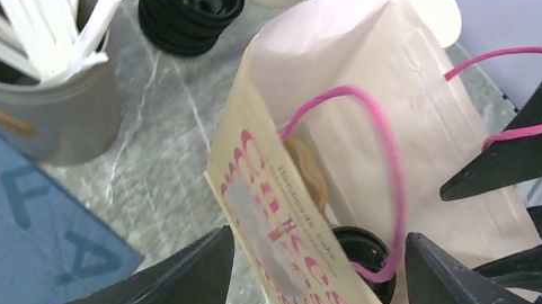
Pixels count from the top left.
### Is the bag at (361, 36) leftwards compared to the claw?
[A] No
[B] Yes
A

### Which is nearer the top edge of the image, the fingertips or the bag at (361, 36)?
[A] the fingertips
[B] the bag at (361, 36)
B

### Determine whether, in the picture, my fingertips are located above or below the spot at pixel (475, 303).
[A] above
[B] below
A

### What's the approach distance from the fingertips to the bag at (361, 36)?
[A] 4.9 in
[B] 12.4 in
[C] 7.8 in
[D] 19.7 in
C

